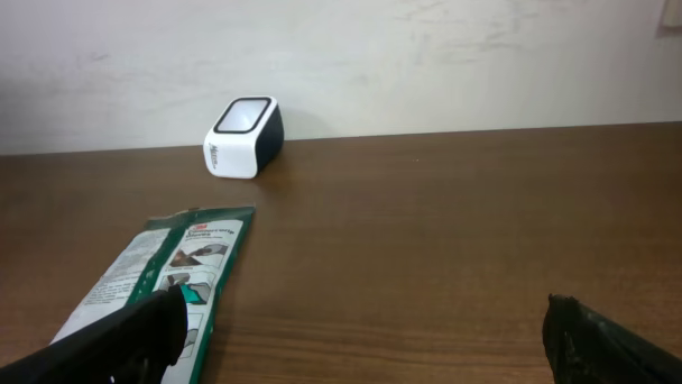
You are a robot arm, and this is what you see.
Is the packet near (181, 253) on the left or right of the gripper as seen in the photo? Left.
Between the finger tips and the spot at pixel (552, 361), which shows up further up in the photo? In the photo, the finger tips appear further up.
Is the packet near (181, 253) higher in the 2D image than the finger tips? Yes.
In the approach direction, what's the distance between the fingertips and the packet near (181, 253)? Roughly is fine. It's 23 centimetres.
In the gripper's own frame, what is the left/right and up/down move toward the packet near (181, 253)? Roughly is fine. It's 18 centimetres to the left and 15 centimetres down.
